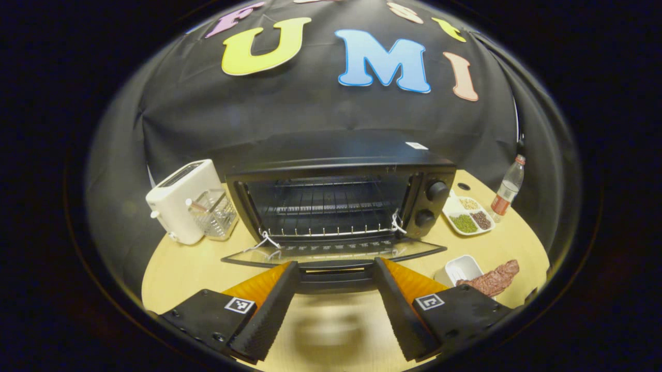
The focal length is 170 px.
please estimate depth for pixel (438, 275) I'd estimate 20.6 centimetres.
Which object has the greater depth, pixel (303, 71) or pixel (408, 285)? My answer is pixel (303, 71).
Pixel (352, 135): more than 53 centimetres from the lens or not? No.
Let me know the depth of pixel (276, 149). About 27.6 centimetres.
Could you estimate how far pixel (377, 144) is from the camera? Somewhere near 27.2 centimetres.
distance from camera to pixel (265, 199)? That's 29.6 centimetres.
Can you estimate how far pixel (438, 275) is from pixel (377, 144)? About 28.8 centimetres, straight-line.
